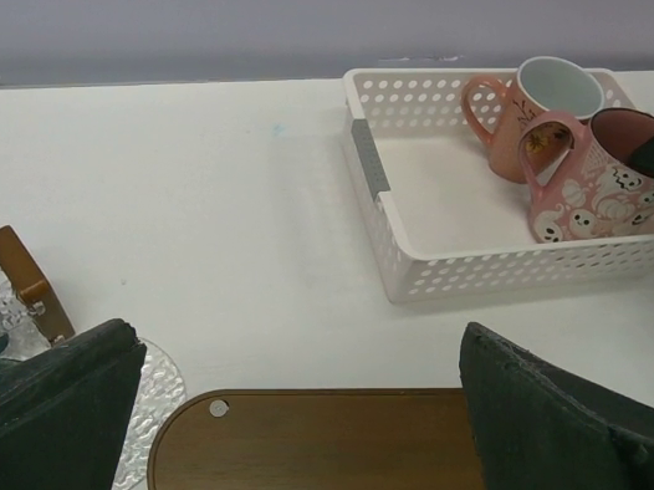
Say whether the arm needs to shift left or right to align with the brown wooden tray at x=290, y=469. Tell me briefly.
Hmm, left.
What's the camera's distance to the brown wooden tray? Roughly is fine. Tell me briefly.
Maybe 35 cm.
